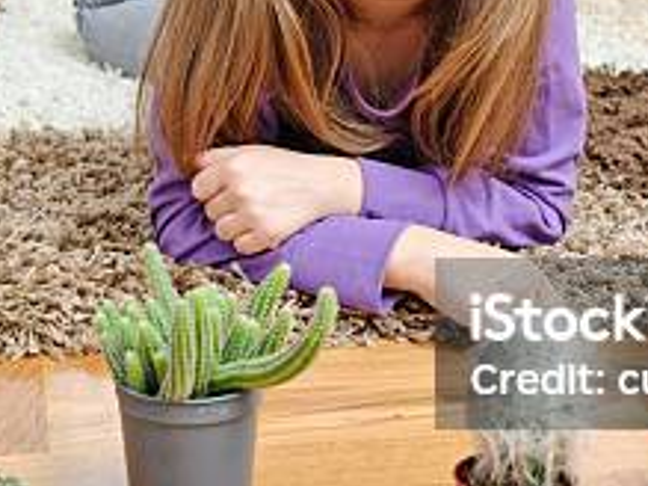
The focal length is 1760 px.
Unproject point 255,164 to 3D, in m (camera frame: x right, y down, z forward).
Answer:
(-0.05, -0.06, 1.25)

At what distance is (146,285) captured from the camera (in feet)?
4.23

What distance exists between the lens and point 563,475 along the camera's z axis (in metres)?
0.90

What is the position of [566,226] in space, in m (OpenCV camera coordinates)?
(0.19, -0.01, 1.36)

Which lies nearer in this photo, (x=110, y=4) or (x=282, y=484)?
(x=282, y=484)

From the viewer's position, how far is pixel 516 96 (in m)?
1.26

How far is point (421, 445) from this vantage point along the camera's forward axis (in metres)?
1.09

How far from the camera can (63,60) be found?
1944 mm

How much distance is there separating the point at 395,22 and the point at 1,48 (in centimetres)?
81

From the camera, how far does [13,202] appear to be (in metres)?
1.45

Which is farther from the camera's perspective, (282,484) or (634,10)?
(634,10)

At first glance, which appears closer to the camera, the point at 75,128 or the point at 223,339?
the point at 223,339

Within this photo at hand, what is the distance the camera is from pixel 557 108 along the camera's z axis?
4.28 ft

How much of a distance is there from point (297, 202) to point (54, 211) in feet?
0.86

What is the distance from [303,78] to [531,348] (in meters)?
0.30

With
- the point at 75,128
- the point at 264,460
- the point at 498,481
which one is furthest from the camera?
the point at 75,128

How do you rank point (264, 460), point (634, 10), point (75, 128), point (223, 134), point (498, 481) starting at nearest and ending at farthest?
point (498, 481)
point (264, 460)
point (223, 134)
point (75, 128)
point (634, 10)

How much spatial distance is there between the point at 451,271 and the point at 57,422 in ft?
0.98

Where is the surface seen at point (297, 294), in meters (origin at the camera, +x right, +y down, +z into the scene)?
(-0.02, 0.04, 1.26)

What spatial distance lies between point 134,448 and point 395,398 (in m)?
0.24

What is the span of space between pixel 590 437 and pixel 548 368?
81 mm

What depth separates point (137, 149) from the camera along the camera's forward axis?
1.54 metres

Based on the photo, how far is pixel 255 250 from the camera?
1.26 metres
